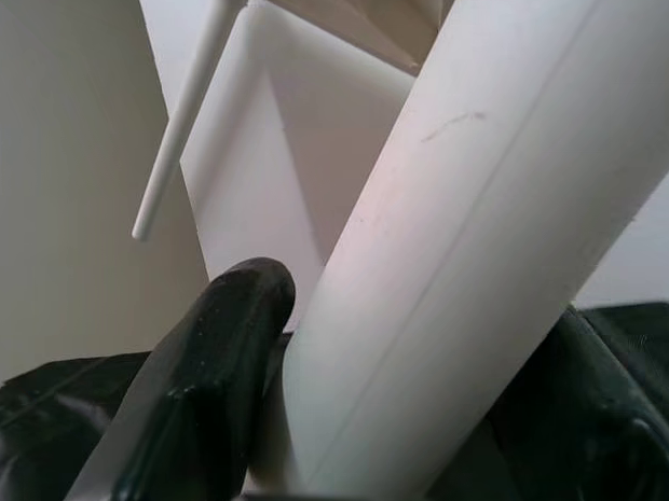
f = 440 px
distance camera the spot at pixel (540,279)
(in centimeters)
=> ~5.6 cm.
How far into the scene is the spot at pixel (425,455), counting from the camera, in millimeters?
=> ~65 mm.
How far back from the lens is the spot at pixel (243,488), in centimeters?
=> ~7.1 cm.
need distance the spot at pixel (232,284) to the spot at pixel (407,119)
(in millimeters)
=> ~40 mm.
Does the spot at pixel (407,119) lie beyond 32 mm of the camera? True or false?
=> True.
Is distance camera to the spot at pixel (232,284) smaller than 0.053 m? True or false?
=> False.
